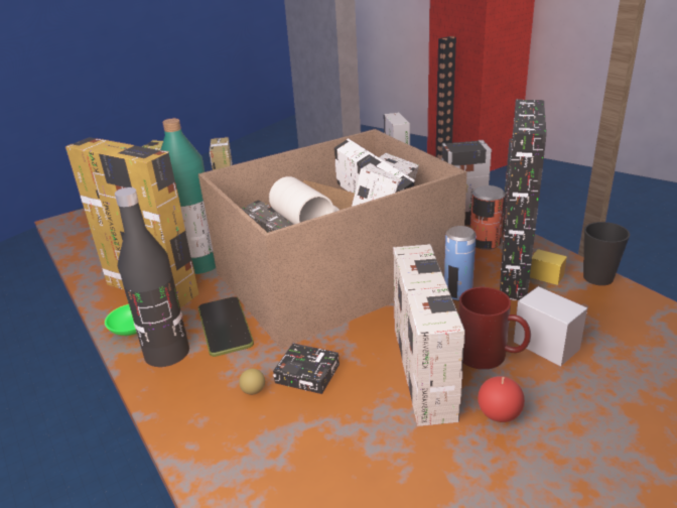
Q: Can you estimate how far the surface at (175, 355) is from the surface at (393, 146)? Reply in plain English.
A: Close to 60.2 centimeters.
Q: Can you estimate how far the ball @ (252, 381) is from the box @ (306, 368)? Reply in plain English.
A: Close to 8.6 centimeters.
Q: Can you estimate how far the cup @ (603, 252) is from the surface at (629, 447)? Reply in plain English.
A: Close to 39.9 centimeters.
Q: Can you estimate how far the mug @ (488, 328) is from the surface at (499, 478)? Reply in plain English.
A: Close to 22.6 centimeters.
